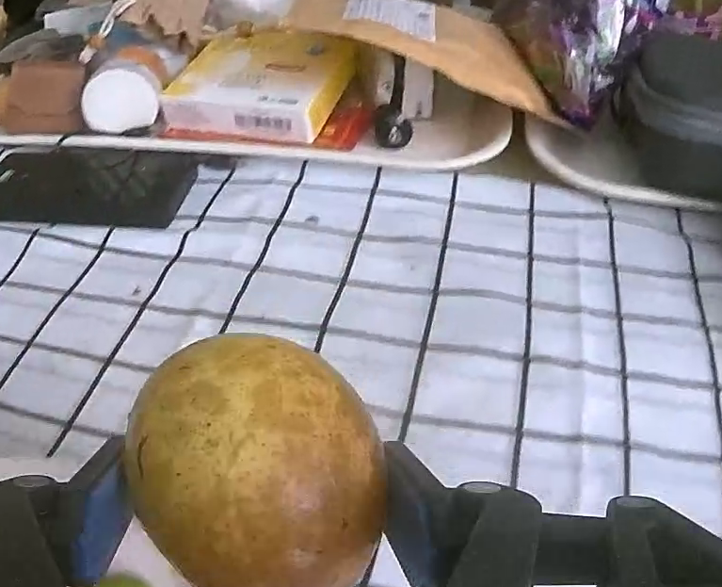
### What distance separates the surface at column 77, row 123 from the camera (cm)?
Approximately 46.1 centimeters

### What distance separates the surface at column 454, row 247 from the camera (cm)?
Approximately 37.9 centimeters

### What distance separates the surface at column 47, row 32 from the camera (cm)?
Approximately 53.0 centimeters

### What distance separates the surface at column 501, row 525 from the camera (cm)?
Approximately 8.7 centimeters

### What distance separates the surface at column 644, row 578 from the camera (cm)?
Approximately 7.2 centimeters

